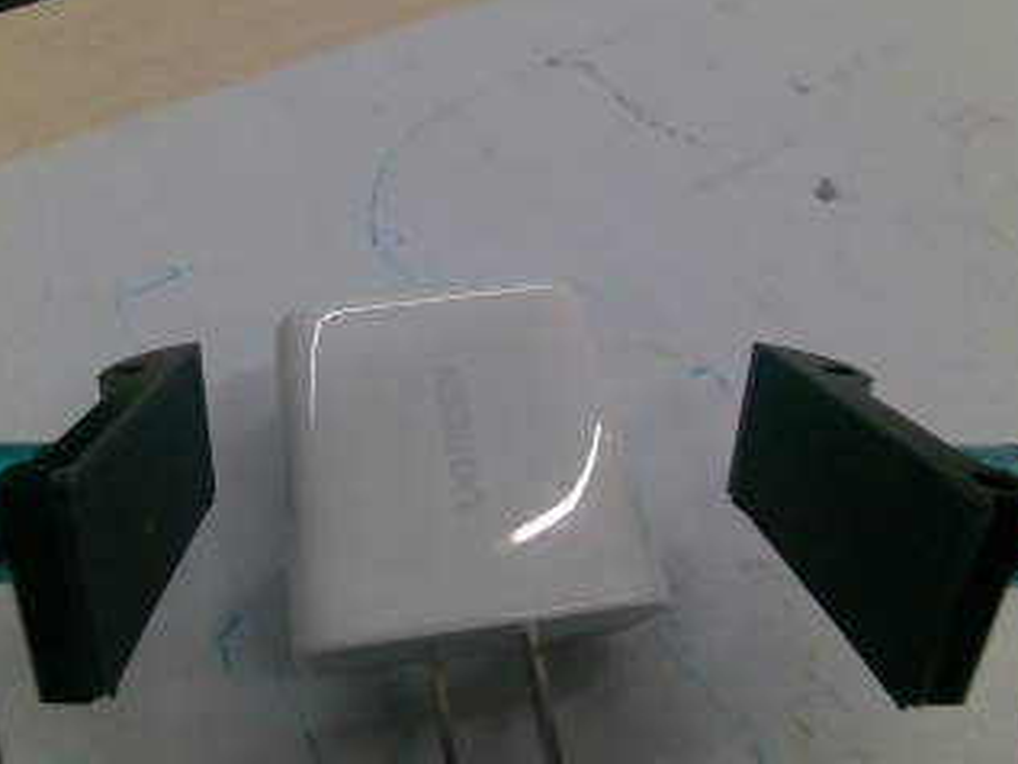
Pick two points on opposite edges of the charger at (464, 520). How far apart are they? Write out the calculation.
Actual size ≈ 4.5 cm
Edge pixels: (292, 531), (638, 509)
Size in the image = √((638 − 292)² + (531 − 509)²) = 347 px
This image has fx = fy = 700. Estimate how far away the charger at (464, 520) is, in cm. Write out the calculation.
Distance from the camera = focal length × actual size / size in the image = 700 × 4.5 / 347 = 9.1 cm
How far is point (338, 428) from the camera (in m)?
0.10
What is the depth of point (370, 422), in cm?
9.6
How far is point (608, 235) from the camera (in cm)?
14.4
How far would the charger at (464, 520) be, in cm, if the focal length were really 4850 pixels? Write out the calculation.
Distance from the camera = focal length × actual size / size in the image = 4850 × 4.5 / 347 = 62.9 cm
